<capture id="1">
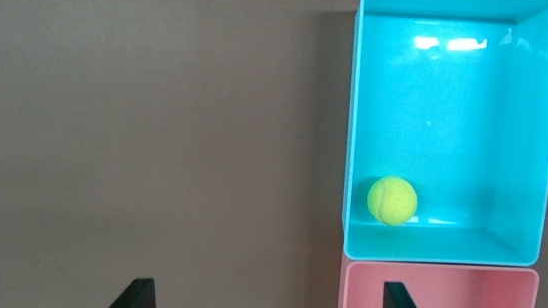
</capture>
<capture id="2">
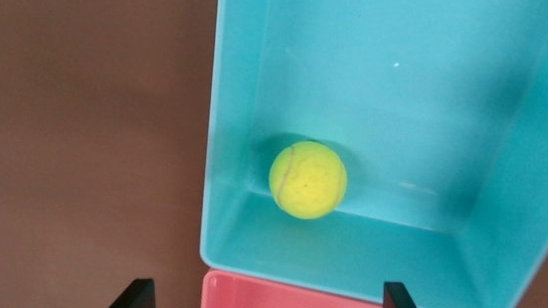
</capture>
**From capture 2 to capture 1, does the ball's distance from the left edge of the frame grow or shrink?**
Grow.

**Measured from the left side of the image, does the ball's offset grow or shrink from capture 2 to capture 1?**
Grow.

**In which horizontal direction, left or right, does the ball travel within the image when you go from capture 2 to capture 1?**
Right.

